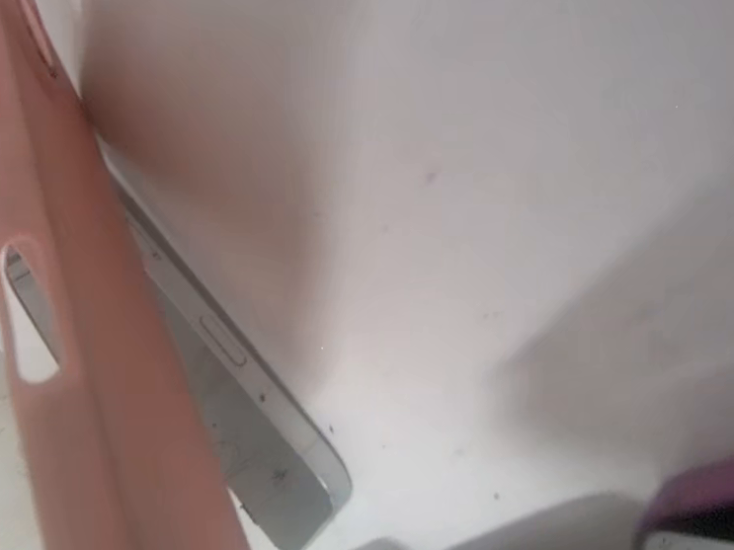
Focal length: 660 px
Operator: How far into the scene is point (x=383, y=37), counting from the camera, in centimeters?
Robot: 9.7 centimeters
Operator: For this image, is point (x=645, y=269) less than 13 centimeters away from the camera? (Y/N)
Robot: Y
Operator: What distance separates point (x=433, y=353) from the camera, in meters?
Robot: 0.123 meters
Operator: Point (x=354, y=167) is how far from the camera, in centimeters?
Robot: 11.5 centimeters
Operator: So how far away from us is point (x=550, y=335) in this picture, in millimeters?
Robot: 101 millimeters
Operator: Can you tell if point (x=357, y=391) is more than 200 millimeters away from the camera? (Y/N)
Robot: N
